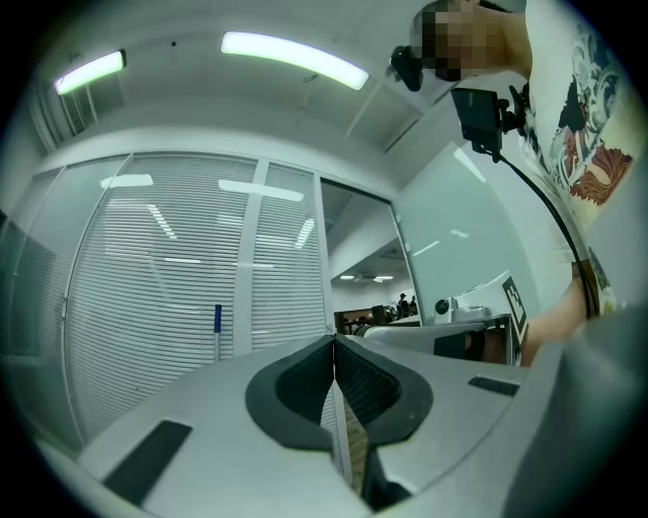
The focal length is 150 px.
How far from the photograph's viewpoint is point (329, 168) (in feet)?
4.531

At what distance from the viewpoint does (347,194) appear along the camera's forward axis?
3.126 metres

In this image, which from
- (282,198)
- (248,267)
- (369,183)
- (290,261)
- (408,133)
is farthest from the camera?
(408,133)

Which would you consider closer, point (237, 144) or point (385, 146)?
point (237, 144)

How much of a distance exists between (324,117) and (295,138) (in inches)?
36.78

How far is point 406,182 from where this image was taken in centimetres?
209.0

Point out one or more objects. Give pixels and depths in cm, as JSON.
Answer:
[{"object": "pole", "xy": [216, 335], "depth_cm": 56.5}]

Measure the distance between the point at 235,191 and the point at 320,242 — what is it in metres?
0.688

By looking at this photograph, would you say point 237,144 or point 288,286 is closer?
point 288,286

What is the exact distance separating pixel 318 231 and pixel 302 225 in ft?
0.391

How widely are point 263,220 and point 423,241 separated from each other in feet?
4.426

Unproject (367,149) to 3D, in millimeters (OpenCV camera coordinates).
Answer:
(571, -1690, 2004)

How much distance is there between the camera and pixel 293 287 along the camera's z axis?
2.748ft

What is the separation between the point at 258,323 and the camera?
690 mm

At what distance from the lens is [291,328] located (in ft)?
2.457

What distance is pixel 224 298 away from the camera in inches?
25.95

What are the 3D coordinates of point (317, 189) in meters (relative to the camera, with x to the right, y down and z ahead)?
(-0.101, -0.586, 1.209)

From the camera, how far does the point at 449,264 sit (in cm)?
106.6
